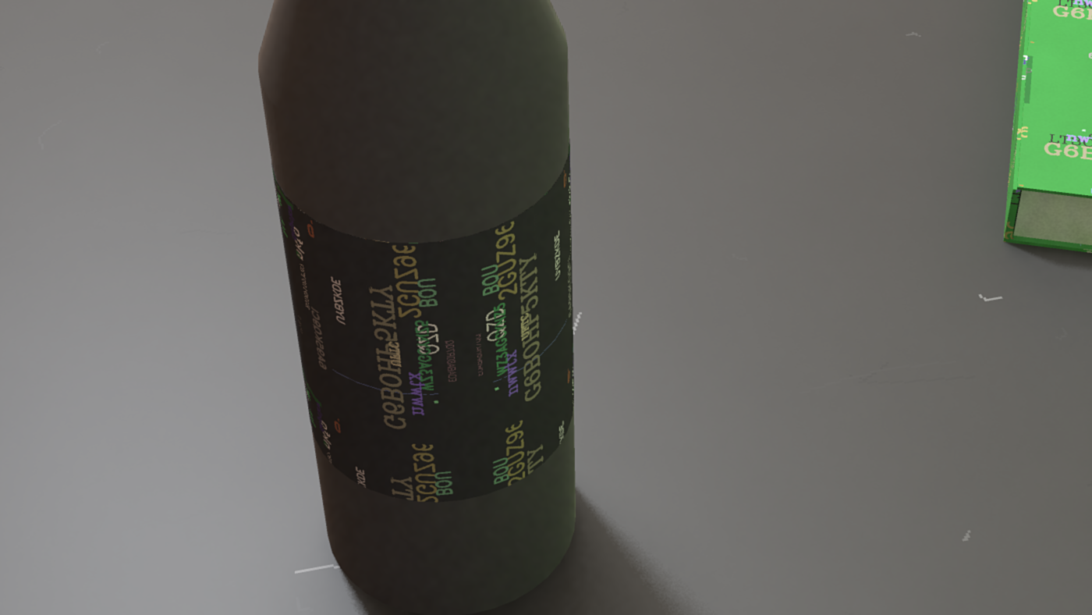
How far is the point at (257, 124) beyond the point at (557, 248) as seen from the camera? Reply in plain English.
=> 18.9 centimetres farther.
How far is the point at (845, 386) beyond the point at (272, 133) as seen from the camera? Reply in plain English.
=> 12.6 centimetres farther.
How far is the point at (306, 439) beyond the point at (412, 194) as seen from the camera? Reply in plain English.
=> 12.9 centimetres farther.
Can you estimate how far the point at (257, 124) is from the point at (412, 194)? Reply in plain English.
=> Straight line: 23.2 centimetres.
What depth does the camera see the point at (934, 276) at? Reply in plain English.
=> The depth is 54.0 centimetres.
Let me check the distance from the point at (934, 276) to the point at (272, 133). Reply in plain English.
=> About 22.2 centimetres apart.
